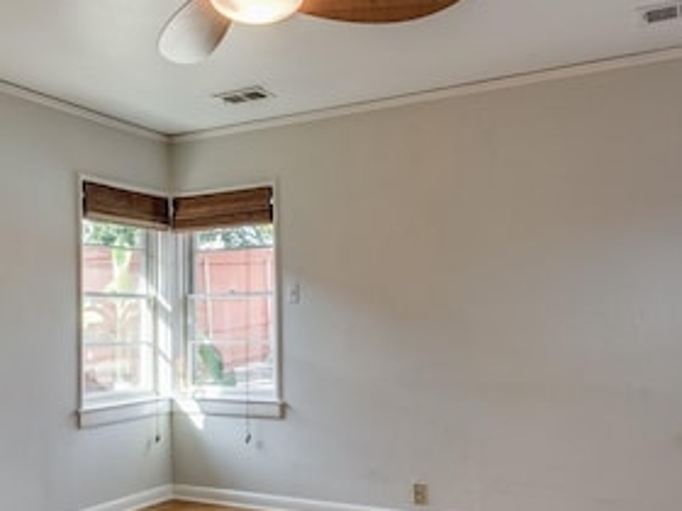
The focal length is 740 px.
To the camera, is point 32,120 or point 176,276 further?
point 176,276

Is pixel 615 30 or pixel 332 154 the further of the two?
pixel 332 154

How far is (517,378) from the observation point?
410cm

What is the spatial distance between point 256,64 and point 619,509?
2956 mm

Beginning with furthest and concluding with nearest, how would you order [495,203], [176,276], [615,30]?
[176,276]
[495,203]
[615,30]

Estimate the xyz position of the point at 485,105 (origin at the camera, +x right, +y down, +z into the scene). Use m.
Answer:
(0.81, -0.83, 4.28)

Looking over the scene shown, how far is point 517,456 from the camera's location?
407cm

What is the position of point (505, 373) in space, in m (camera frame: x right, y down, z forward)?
(0.91, 0.66, 4.13)

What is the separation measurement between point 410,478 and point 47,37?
306 centimetres

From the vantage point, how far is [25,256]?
4178mm

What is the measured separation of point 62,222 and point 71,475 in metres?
1.53

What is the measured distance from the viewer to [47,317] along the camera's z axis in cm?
428

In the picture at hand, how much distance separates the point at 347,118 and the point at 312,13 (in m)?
2.29

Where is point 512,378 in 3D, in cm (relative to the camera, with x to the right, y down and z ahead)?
(94, 69, 411)

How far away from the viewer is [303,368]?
15.5 ft

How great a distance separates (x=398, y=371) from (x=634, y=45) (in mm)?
2143

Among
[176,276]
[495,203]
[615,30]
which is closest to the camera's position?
[615,30]

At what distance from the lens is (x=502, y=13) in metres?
3.32

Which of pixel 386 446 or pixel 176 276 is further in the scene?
pixel 176 276

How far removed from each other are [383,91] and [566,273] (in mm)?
1473

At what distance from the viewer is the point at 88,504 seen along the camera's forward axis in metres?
4.44

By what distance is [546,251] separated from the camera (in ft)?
13.4

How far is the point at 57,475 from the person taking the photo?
4252 mm
